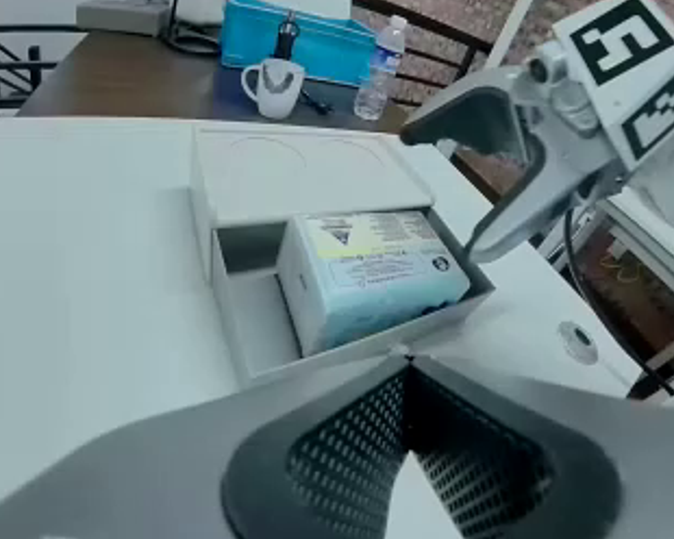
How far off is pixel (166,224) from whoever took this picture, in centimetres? 32.5 centimetres
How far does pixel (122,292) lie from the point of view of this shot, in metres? 0.266 metres
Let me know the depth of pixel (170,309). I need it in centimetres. 27.1 centimetres
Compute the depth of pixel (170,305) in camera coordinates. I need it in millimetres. 274 millimetres
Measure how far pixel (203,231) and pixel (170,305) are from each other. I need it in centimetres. 6.9 centimetres
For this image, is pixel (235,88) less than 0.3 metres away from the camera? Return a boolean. False
